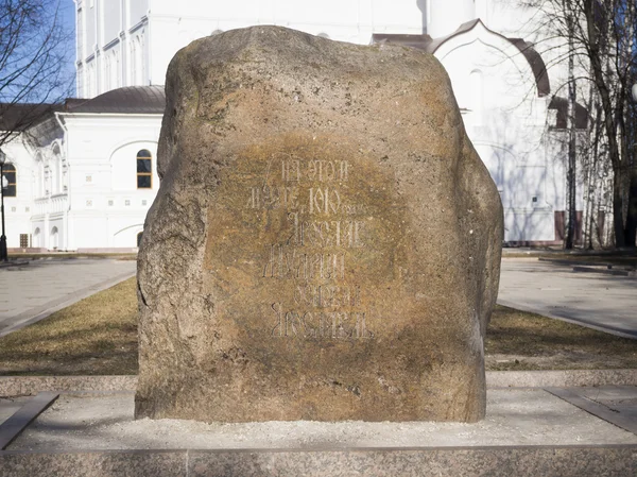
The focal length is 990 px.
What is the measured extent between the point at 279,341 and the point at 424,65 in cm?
186

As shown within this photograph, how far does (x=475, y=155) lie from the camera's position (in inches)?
245

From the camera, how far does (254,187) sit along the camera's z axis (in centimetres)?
575

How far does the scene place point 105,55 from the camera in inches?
2127

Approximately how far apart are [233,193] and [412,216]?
1049 mm

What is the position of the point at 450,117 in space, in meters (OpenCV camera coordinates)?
(0.79, -0.72, 5.92)

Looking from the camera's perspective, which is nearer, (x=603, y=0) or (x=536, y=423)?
(x=536, y=423)

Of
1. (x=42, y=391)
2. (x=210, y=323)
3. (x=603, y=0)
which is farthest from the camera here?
(x=603, y=0)

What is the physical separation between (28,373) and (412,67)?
4151 millimetres

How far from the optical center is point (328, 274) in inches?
227

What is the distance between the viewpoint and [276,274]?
5.73 meters

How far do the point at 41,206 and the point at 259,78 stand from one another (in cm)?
4396

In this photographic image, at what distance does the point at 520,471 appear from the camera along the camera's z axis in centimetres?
500

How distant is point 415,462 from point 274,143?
201cm

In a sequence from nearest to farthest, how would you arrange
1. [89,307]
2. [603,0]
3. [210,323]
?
[210,323], [89,307], [603,0]

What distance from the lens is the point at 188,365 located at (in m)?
5.71

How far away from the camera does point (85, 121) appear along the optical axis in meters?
43.2

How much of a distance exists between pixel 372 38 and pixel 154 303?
44.9 meters

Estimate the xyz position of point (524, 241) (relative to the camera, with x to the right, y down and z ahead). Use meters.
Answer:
(9.48, 0.15, 45.47)

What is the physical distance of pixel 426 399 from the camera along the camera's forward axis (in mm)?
5727

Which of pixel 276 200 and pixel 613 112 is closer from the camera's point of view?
pixel 276 200

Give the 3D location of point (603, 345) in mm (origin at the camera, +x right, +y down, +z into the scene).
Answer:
(2782, 1047, 9664)

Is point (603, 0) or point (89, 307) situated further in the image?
point (603, 0)
